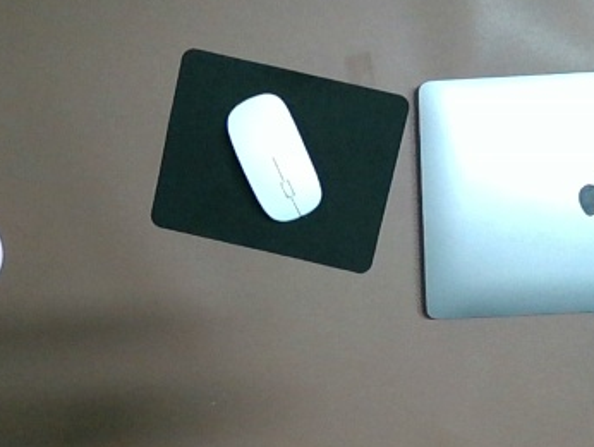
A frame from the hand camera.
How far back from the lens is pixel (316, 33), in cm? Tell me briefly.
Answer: The camera sees pixel (316, 33) at a depth of 60.0 centimetres.
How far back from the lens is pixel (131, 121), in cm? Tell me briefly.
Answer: The camera sees pixel (131, 121) at a depth of 61.8 centimetres.
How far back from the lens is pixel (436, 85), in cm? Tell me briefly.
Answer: The camera sees pixel (436, 85) at a depth of 58.8 centimetres.
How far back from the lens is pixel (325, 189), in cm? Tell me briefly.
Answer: The camera sees pixel (325, 189) at a depth of 60.6 centimetres.
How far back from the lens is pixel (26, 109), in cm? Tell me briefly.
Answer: The camera sees pixel (26, 109) at a depth of 62.5 centimetres.
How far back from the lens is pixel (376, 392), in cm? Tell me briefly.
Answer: The camera sees pixel (376, 392) at a depth of 61.4 centimetres.
